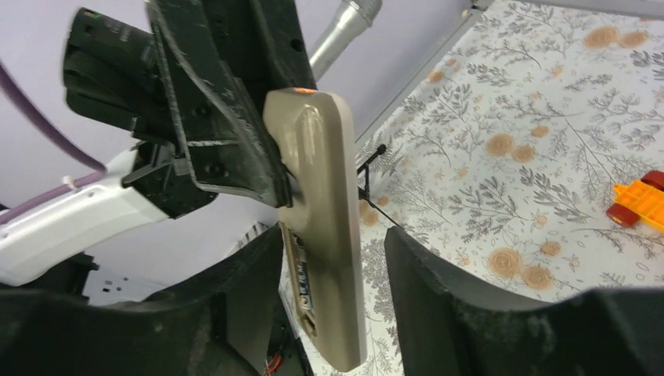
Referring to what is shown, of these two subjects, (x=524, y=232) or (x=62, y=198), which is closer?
(x=62, y=198)

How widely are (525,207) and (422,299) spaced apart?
1.414 feet

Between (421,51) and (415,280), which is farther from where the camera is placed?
(421,51)

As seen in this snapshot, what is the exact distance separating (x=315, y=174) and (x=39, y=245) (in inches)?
12.95

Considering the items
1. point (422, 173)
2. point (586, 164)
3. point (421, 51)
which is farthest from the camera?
point (421, 51)

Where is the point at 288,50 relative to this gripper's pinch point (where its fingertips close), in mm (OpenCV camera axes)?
(-22, -88, 18)

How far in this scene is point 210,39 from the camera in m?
0.154

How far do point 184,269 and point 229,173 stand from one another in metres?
0.780

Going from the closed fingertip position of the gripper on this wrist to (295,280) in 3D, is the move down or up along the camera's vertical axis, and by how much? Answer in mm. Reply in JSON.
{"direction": "down", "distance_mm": 24}

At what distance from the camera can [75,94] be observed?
0.221 m

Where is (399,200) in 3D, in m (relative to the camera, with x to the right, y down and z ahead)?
(0.112, 0.016, 0.588)

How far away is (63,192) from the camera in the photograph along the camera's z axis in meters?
0.303

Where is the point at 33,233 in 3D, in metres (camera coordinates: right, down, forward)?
(-0.270, 0.037, 0.299)

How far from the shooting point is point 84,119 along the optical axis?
22.95 inches

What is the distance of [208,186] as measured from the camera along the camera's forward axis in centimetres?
16.8

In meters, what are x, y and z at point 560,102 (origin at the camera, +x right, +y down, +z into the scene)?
(0.320, -0.128, 0.477)

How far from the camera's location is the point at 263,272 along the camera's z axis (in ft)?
0.350

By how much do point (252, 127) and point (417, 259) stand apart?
8.0cm

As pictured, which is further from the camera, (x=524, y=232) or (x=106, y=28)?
(x=524, y=232)

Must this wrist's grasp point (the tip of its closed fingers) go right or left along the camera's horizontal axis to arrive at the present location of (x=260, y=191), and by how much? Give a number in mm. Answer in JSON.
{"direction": "left", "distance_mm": 29}

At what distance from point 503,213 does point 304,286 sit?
1.275ft

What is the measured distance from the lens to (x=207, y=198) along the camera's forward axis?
29.8cm

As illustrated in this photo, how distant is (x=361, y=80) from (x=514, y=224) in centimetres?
45.7

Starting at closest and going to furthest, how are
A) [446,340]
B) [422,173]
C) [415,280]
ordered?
[446,340] → [415,280] → [422,173]

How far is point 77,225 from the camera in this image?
11.92 inches

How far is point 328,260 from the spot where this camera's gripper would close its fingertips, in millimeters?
18

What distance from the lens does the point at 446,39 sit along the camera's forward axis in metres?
0.699
